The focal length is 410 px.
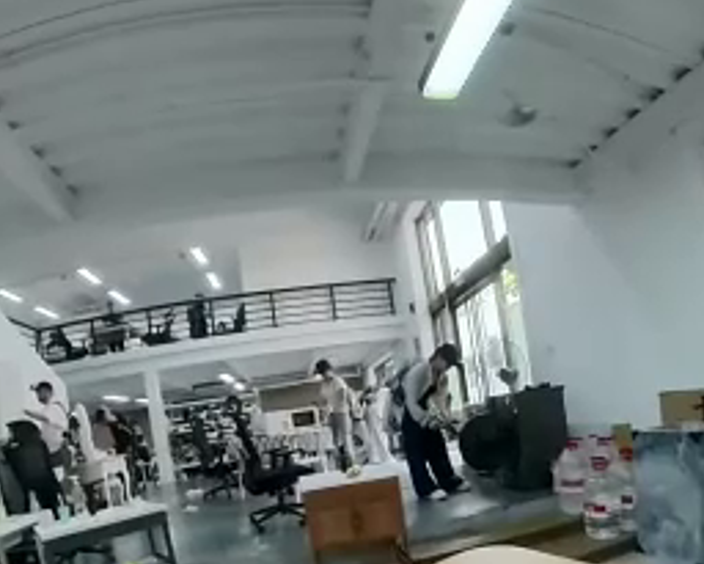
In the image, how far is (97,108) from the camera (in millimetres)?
2165

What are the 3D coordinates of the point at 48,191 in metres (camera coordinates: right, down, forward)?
(-1.871, -0.677, 2.446)

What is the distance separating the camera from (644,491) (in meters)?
2.001

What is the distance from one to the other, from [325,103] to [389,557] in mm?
2909

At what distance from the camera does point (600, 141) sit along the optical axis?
313.2 centimetres

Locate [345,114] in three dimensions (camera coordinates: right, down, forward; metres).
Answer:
(-0.047, -1.044, 2.691)

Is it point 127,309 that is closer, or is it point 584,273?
point 584,273

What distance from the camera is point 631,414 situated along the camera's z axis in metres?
2.808

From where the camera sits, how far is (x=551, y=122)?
2.908 metres

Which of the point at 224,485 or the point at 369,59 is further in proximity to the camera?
the point at 224,485

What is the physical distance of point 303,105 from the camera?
2.559 meters

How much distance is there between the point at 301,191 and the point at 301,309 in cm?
354.2

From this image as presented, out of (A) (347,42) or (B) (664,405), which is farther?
(B) (664,405)

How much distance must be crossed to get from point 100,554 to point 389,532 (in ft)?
8.096

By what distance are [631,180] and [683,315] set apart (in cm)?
111.2

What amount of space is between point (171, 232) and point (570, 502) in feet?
20.506

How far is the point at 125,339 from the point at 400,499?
553.5cm

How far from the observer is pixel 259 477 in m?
3.067

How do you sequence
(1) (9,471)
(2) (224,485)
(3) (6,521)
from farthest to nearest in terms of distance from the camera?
(2) (224,485) > (1) (9,471) > (3) (6,521)

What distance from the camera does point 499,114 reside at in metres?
2.809

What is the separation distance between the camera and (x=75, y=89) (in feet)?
6.556

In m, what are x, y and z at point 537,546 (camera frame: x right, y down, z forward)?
(1.235, 1.652, 2.188)

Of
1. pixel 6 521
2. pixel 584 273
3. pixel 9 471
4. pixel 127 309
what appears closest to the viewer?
pixel 6 521
